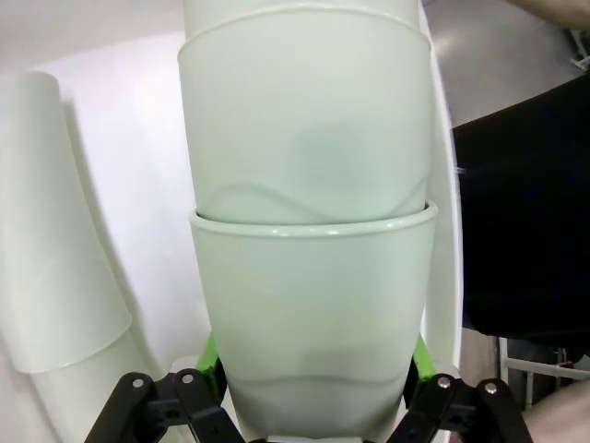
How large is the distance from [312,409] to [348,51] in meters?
0.094

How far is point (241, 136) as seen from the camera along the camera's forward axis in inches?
2.81

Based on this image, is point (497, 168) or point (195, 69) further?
point (497, 168)

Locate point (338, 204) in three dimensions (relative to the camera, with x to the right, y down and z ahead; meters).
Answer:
(0.010, -0.006, 0.072)

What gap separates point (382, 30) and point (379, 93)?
0.015m

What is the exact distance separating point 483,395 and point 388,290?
0.167 feet

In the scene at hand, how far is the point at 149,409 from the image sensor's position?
8.6cm

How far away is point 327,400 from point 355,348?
0.76 inches

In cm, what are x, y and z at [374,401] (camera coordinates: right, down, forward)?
(2.5, 5.2, 9.1)

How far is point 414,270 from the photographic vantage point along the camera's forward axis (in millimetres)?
83

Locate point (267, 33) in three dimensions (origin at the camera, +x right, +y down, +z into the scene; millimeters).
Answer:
(-6, -42, 60)

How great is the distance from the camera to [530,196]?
359mm

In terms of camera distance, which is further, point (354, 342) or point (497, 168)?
point (497, 168)

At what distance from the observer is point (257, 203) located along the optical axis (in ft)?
0.245

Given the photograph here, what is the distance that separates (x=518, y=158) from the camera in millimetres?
376

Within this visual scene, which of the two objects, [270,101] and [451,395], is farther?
[451,395]

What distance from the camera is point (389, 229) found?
7.5 centimetres

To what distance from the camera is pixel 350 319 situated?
0.079 m

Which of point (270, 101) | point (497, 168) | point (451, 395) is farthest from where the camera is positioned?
point (497, 168)

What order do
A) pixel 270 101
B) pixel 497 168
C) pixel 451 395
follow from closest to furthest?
pixel 270 101
pixel 451 395
pixel 497 168

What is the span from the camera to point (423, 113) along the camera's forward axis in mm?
76

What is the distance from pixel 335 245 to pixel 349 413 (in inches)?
2.16

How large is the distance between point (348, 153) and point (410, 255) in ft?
0.101
